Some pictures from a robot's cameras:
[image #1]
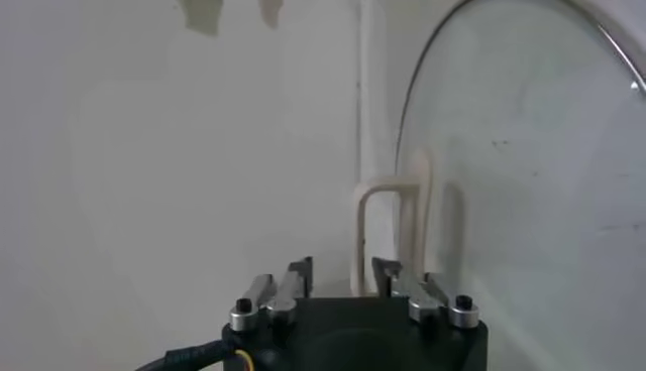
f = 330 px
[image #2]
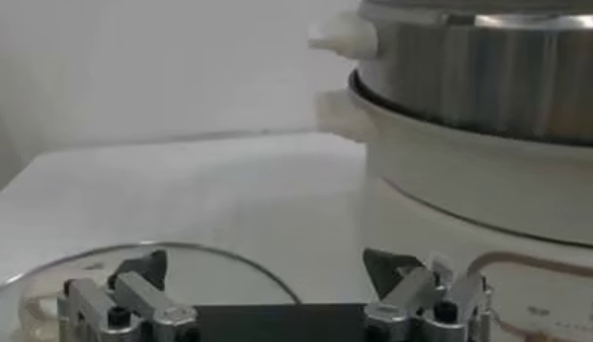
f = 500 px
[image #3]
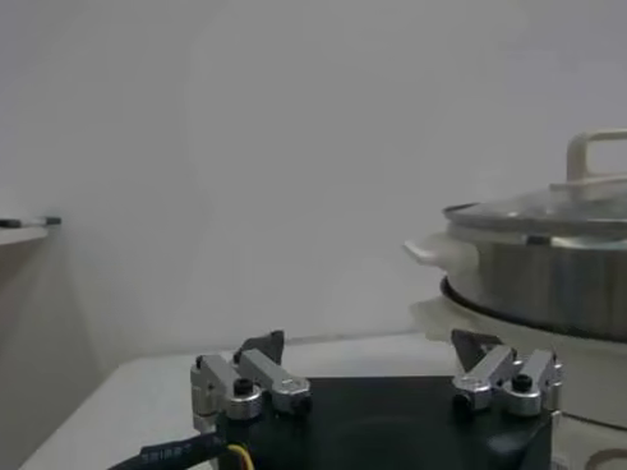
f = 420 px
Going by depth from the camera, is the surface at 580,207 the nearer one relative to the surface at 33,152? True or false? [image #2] True.
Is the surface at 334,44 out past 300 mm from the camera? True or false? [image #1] True.
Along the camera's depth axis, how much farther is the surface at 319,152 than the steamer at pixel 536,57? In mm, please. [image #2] That's about 420 mm.
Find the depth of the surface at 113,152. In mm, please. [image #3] 666 mm.
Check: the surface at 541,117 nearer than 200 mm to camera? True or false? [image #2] False.
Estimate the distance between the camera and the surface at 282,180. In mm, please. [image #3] Maybe 674 mm.
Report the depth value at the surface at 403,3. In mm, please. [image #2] 291 mm, roughly.
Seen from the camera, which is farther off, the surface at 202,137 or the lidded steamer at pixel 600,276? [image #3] It would be the surface at 202,137.
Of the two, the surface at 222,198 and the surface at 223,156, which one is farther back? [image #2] Farther: the surface at 223,156
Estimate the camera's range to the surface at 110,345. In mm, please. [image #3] Looks like 699 mm.
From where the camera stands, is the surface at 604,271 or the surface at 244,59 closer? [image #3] Should be the surface at 604,271.
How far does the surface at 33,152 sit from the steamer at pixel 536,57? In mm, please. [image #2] Around 719 mm.
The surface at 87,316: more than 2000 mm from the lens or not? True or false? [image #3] False.
